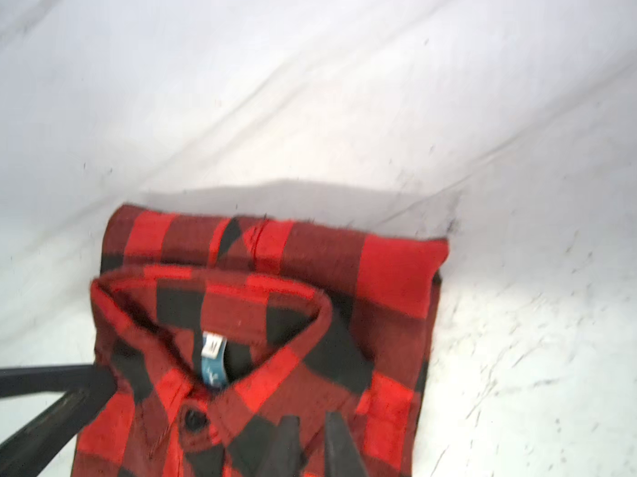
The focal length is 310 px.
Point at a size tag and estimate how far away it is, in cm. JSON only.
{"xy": [214, 375], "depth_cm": 16.6}
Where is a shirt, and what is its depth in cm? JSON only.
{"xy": [317, 300], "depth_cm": 14.2}
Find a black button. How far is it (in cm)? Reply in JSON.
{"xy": [196, 419], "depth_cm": 16.4}
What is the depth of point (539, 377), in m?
0.16
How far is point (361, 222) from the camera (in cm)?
19.4
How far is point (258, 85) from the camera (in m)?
0.23
